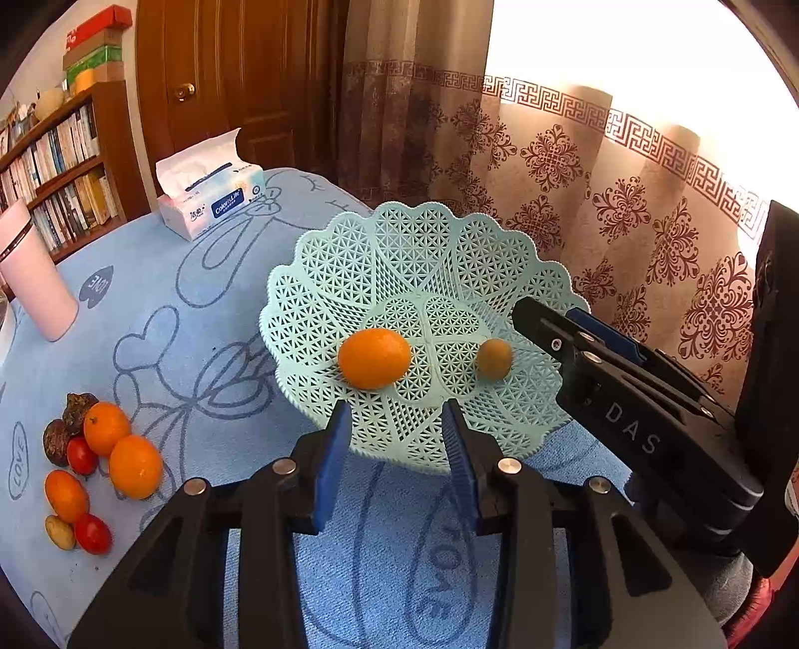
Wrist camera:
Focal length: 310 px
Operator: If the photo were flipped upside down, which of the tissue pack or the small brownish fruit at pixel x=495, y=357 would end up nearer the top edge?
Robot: the small brownish fruit
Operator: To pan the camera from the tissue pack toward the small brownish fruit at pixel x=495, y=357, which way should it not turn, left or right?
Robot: left
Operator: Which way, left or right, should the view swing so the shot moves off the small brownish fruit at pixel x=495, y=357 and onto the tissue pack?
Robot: left
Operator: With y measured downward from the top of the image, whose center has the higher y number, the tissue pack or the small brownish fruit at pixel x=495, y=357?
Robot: the small brownish fruit
